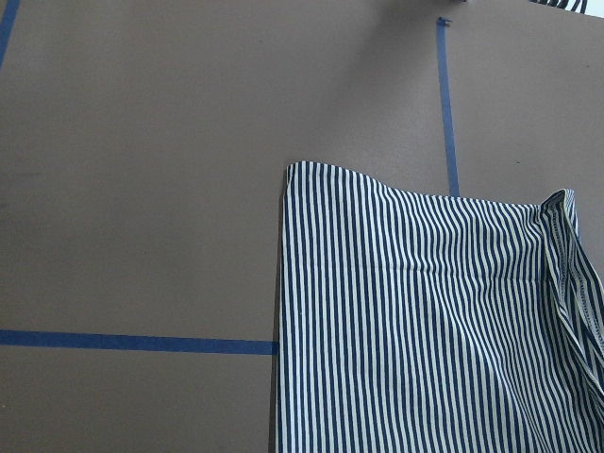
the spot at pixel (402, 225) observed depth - 38.1 centimetres
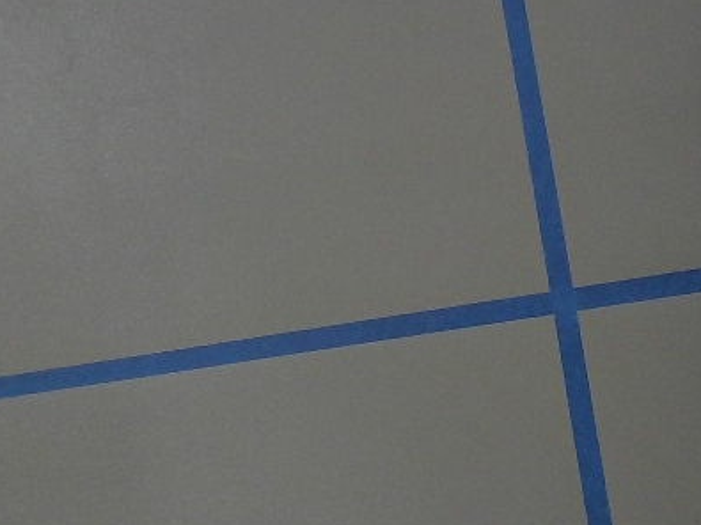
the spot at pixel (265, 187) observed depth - 38.2 centimetres
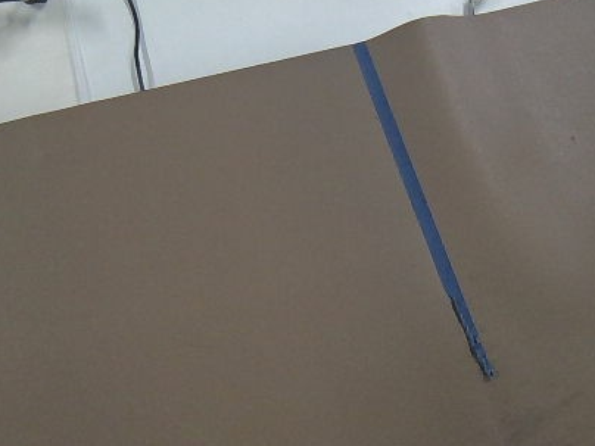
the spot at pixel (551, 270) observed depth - 43.4 centimetres
